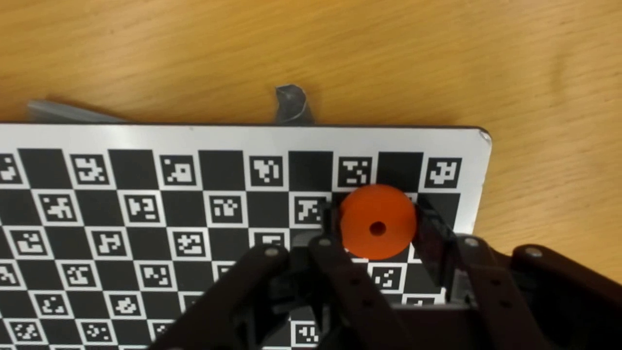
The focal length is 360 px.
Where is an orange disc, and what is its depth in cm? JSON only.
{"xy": [379, 217], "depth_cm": 15.3}
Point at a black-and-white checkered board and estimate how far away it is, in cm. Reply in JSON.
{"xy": [139, 203], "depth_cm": 16.9}
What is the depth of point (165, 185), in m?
0.165
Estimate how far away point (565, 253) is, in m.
0.198
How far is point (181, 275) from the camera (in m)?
0.187
